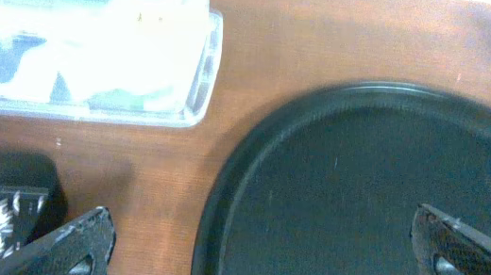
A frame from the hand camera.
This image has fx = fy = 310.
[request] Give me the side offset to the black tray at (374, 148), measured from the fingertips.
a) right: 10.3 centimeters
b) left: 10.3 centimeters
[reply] a)
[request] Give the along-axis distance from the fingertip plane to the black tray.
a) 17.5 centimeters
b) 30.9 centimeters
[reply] a)
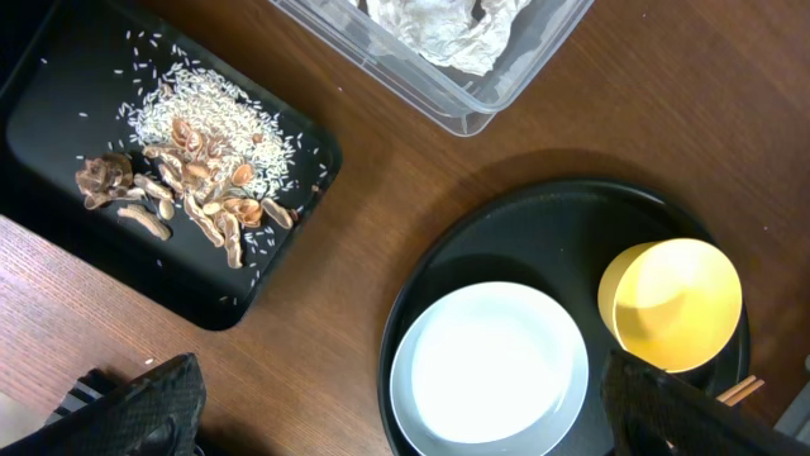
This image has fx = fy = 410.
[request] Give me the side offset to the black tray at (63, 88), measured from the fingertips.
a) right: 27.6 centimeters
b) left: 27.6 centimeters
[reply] b)
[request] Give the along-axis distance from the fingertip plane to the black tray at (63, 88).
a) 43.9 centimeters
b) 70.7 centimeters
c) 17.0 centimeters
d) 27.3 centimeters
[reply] d)
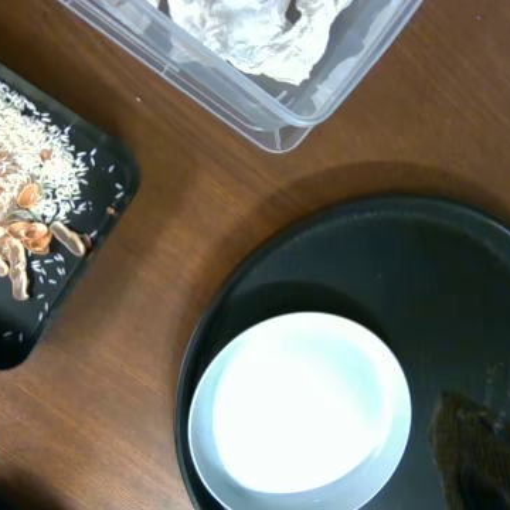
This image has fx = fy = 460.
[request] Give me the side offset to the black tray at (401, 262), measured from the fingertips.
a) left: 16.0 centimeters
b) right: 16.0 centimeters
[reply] b)
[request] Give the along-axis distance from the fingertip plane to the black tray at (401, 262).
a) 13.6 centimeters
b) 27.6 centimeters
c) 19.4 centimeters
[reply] b)
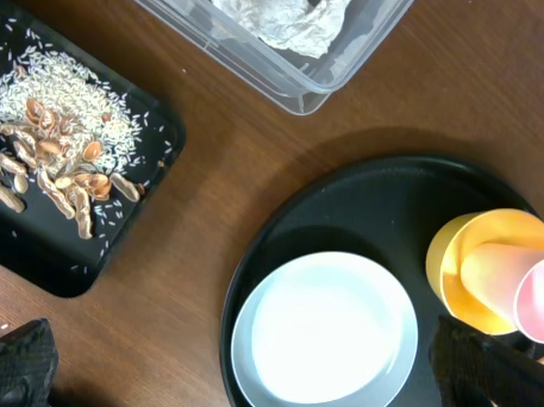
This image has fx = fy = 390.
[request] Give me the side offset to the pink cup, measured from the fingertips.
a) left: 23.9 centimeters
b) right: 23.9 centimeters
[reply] b)
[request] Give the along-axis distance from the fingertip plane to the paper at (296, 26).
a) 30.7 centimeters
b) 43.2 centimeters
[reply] a)
